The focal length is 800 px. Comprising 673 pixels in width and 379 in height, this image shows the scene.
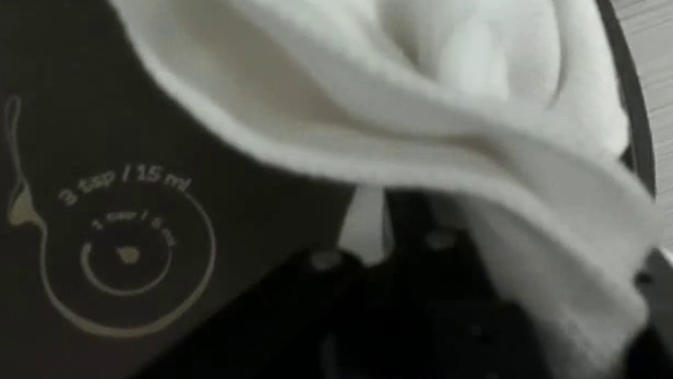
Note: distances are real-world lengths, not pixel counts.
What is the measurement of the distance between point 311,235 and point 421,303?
0.182m

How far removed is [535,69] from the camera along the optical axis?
0.128 meters

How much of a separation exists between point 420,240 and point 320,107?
1.02 inches

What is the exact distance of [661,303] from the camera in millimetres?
113

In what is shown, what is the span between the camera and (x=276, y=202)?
0.924ft

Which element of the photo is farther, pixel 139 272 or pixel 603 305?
pixel 139 272

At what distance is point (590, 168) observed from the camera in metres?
0.117

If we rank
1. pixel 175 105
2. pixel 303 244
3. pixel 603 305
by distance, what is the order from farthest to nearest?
pixel 303 244 > pixel 175 105 > pixel 603 305

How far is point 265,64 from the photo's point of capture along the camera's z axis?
118mm

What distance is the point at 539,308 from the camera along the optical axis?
0.115 m

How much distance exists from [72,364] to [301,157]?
20.2cm

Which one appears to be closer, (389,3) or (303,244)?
(389,3)

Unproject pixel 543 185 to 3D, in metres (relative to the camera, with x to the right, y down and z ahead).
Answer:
(0.031, -0.001, 0.119)

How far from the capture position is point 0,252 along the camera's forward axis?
0.873 ft

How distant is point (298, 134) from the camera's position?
11.8 cm

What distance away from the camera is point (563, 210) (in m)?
0.120

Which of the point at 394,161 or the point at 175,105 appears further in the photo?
the point at 175,105

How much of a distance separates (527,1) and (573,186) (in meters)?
0.031

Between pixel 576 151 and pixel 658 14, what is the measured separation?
0.206 meters

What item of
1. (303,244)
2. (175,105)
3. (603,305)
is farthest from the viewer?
(303,244)

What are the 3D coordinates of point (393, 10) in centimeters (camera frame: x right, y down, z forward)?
(0.9, -2.9, 12.6)

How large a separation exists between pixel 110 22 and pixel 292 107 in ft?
0.486

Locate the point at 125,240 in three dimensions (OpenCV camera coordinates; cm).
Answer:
(-7.2, 1.7, 27.4)
